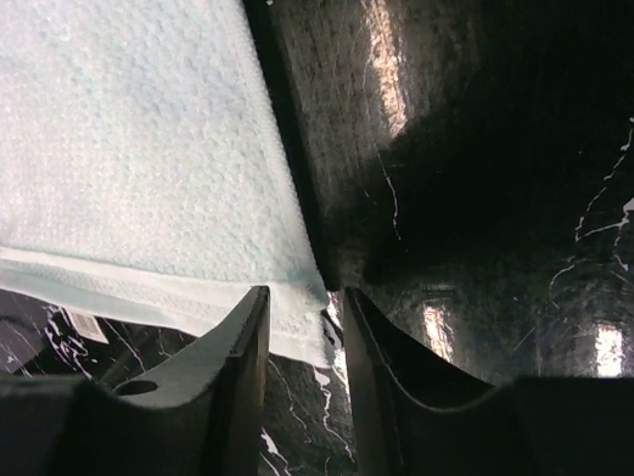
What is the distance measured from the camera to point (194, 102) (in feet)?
0.468

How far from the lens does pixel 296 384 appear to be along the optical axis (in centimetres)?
20.6

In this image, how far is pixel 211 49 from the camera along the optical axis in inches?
5.20

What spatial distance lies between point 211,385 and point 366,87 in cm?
7.9

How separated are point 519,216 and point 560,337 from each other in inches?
1.52

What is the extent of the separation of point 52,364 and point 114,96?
282 millimetres

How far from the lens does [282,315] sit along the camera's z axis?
17.9 cm

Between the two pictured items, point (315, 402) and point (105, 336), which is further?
point (105, 336)

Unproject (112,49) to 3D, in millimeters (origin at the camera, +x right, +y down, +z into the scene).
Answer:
(-65, -60, 149)

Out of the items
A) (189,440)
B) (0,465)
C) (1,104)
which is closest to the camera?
(0,465)

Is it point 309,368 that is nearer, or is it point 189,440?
point 189,440

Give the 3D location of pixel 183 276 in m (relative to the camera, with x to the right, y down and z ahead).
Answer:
(-0.054, 0.016, 0.193)

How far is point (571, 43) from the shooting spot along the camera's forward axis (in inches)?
3.63

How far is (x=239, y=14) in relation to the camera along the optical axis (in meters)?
0.121

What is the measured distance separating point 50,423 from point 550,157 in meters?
0.106

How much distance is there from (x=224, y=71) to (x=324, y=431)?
6.35 inches

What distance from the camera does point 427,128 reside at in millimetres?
116

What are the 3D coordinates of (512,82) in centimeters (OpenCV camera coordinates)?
(4.2, -3.3, 10.1)

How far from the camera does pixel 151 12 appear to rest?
0.437ft

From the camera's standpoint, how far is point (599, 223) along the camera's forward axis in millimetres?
108

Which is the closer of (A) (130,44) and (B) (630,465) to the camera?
(B) (630,465)

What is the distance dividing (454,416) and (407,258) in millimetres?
98

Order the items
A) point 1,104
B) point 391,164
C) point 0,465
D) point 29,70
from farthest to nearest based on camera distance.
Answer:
point 1,104 > point 29,70 > point 391,164 > point 0,465
